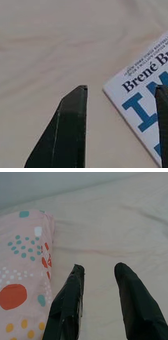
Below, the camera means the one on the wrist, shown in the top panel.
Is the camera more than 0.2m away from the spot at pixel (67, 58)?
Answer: Yes
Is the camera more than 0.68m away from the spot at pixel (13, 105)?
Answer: No
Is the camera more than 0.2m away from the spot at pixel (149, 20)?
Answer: Yes
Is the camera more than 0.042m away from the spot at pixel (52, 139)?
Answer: Yes
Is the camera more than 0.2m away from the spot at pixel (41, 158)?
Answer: No
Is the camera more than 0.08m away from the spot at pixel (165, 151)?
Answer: Yes
